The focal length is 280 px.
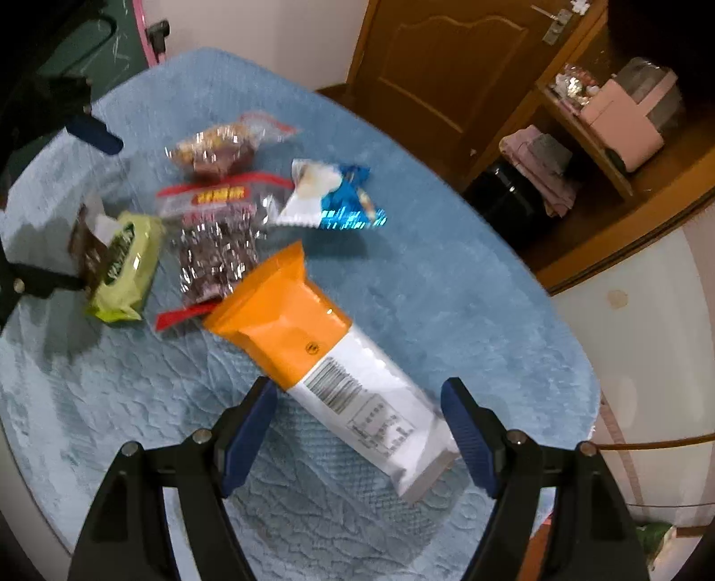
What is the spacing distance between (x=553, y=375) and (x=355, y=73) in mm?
1625

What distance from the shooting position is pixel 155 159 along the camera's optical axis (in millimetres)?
138

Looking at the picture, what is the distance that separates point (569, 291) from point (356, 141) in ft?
1.955

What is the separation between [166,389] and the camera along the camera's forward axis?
0.104 meters

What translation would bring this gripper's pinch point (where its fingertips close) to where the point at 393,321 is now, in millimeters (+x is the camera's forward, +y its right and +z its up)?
(9, 17, 30)

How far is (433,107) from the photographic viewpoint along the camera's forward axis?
0.988m

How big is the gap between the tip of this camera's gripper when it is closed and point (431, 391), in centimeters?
3.7

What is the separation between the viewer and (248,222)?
11.9 cm

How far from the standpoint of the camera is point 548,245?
571mm

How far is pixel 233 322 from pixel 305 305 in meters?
0.029

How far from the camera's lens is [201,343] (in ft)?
0.377

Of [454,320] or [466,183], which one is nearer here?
[454,320]

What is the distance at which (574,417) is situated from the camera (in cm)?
14.5

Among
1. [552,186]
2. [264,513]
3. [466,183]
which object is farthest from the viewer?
[466,183]

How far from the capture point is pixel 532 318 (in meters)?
0.159

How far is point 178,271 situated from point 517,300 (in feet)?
0.676

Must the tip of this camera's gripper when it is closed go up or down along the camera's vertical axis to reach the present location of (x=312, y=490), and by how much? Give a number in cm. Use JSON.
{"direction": "down", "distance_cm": 4.8}

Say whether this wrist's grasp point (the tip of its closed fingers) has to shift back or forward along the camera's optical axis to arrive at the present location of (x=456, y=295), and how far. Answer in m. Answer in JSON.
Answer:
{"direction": "forward", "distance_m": 0.021}

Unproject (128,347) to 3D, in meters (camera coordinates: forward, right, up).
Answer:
(0.104, -0.120, -0.020)

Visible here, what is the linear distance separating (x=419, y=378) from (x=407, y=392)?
2.9 cm

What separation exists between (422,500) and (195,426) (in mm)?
118

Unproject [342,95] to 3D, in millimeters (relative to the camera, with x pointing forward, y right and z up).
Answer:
(1194, -89, 1189)

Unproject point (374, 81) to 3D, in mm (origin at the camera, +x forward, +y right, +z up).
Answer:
(1064, 85, 1185)

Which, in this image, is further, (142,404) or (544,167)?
(544,167)

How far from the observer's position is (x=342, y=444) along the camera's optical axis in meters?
0.115

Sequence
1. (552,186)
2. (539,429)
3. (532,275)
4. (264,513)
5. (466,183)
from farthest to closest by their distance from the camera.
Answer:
(466,183) > (552,186) > (532,275) > (539,429) > (264,513)

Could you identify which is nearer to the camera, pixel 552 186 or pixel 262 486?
pixel 262 486
